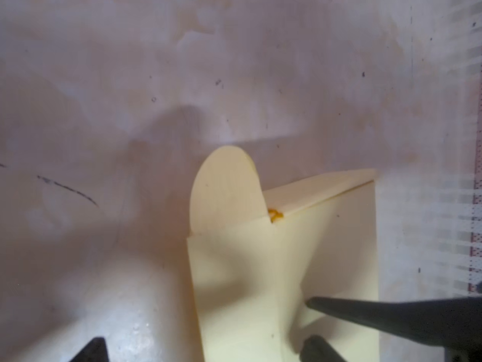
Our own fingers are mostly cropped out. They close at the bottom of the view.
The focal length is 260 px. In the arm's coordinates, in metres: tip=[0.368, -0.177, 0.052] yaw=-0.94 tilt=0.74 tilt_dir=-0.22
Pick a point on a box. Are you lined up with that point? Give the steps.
Box: pixel (247, 296)
Where the gripper would land if lowered vertically: (155, 313)
Gap right in the image ≈ 0.026 m
Gap up in the image ≈ 0.013 m
Image right, in the arm's axes = (cos(yaw), sin(yaw)) = (cos(-0.94), sin(-0.94)) = (0.590, -0.808)
Image up, in the arm's axes = (-sin(yaw), cos(yaw)) = (0.808, 0.590)
Move = gap right * image right + gap up * image up = 0.026 * (0.590, -0.808) + 0.013 * (0.808, 0.590) = (0.026, -0.013) m
New position = tip + move = (0.368, -0.177) + (0.026, -0.013) = (0.394, -0.190) m
Distance to move = sqrt(0.026^2 + (-0.013)^2) = 0.029 m
Lined up (within 0.02 m)? 0.029 >= 0.02, so no
